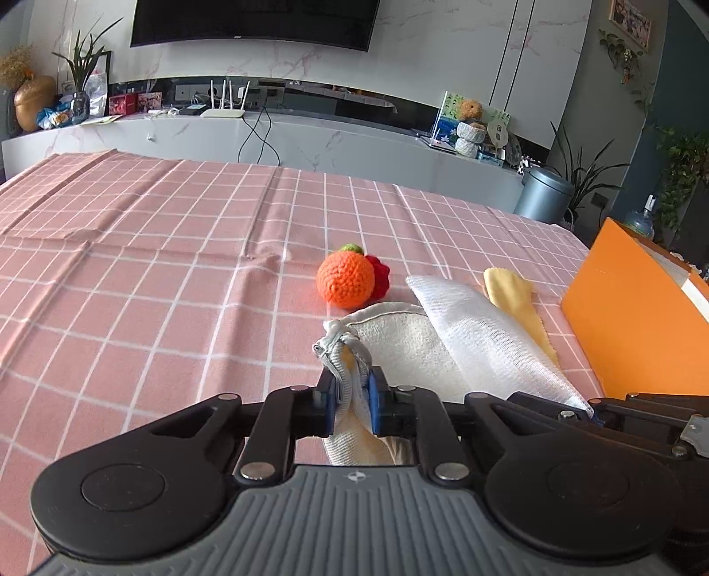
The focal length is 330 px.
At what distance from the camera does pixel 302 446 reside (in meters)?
0.155

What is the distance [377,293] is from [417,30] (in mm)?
1594

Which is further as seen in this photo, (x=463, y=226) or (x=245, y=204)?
(x=463, y=226)

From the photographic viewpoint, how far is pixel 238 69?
1.257 meters

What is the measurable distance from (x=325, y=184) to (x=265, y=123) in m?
1.034

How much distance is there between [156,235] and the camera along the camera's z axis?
273mm

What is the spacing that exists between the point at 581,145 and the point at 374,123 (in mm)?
1296

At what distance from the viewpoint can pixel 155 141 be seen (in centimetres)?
120.1

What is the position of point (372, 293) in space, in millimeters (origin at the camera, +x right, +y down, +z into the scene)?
(12, -1, 245)

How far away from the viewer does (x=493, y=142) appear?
145.2cm

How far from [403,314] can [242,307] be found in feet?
0.366

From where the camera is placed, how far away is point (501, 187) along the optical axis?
147.4 centimetres

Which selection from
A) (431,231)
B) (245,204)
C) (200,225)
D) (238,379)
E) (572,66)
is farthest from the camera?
(572,66)

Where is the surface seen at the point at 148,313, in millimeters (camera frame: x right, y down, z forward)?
(-146, 12, 200)

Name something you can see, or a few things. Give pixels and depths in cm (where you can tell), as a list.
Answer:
- cream bag (399, 341)
- pink tablecloth (133, 266): 23.2 cm

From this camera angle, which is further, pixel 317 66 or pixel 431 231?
pixel 317 66

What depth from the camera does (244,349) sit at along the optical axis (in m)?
0.196

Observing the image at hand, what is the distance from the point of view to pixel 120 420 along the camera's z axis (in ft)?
0.447
